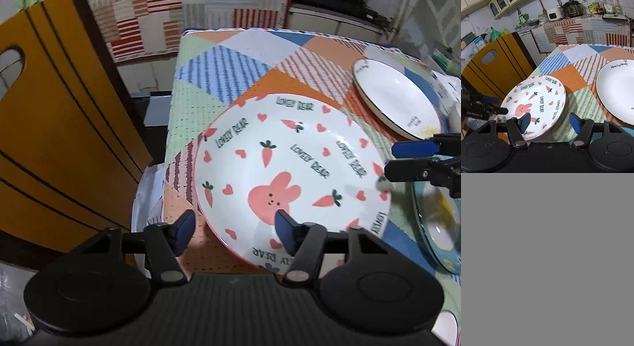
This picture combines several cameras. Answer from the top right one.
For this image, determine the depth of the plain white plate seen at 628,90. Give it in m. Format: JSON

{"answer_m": 0.180}

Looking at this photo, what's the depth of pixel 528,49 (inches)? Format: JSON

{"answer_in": 66.9}

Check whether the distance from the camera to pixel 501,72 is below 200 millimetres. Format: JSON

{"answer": false}

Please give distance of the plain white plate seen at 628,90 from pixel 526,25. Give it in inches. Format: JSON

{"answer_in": 85.1}

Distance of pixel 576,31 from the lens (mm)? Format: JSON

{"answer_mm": 1017}

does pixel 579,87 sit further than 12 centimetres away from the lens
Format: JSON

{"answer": true}

